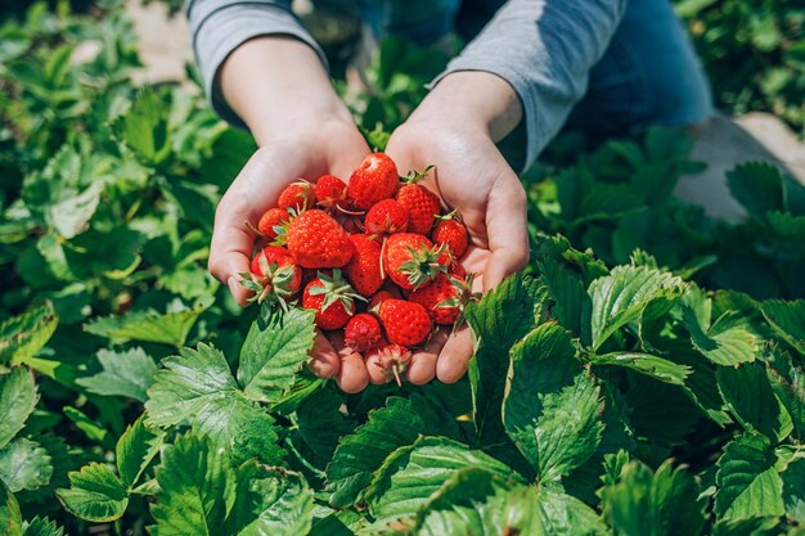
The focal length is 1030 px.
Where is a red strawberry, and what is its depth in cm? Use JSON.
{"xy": [418, 203], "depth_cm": 59.9}
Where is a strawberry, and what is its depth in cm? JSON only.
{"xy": [318, 241], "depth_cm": 56.6}
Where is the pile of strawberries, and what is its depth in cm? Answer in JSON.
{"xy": [364, 259], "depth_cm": 58.6}
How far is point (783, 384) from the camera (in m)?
0.54
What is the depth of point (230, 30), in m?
0.70
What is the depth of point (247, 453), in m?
0.53
